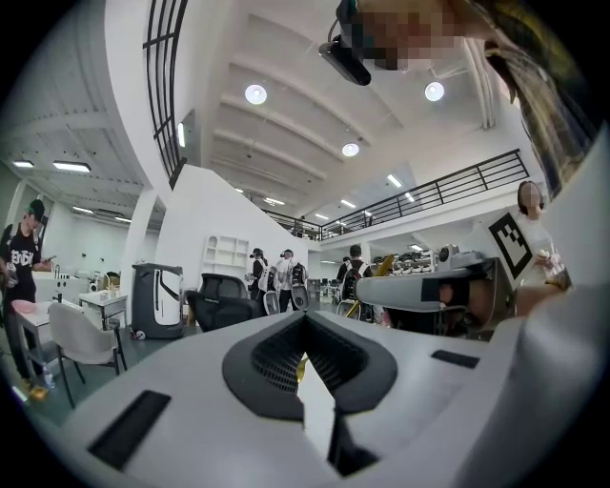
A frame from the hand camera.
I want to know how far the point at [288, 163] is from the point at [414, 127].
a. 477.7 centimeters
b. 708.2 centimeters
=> a.
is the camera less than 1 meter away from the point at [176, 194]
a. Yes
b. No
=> b.
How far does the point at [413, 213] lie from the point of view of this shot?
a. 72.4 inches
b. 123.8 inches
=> b.
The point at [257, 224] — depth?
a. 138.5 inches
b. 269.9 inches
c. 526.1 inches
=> a.
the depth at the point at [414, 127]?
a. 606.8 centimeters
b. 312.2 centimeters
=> b.
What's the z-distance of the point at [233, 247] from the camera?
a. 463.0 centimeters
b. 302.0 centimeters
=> b.
